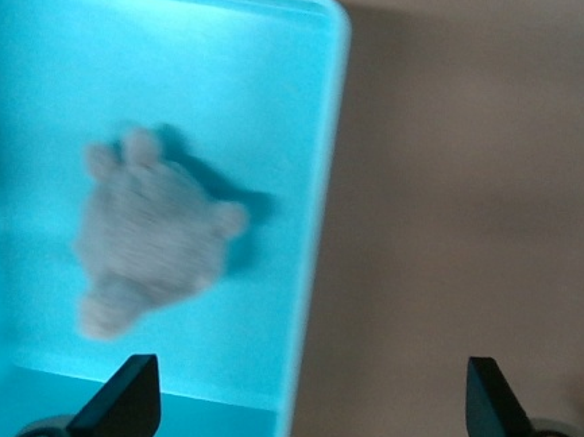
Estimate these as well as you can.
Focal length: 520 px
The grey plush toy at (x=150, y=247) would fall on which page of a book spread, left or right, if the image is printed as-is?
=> left
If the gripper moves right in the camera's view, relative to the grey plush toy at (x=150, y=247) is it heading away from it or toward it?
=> away from it
